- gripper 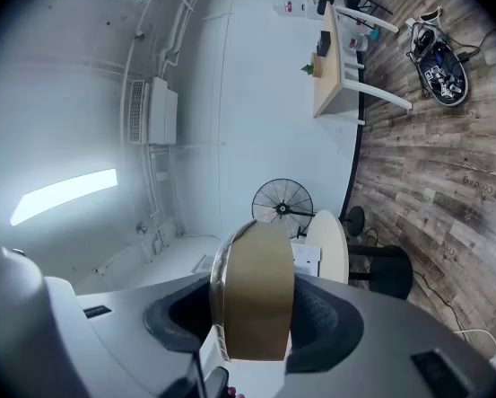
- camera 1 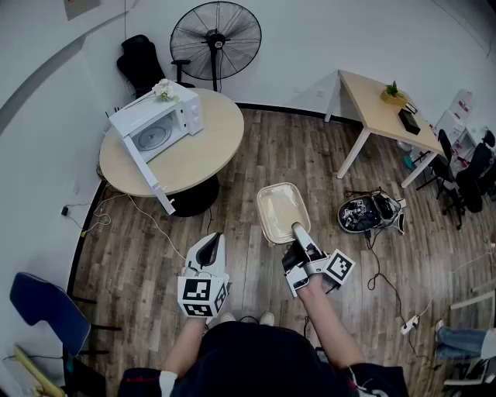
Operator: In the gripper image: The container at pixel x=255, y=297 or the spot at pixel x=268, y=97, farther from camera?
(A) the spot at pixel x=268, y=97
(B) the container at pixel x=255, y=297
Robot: A
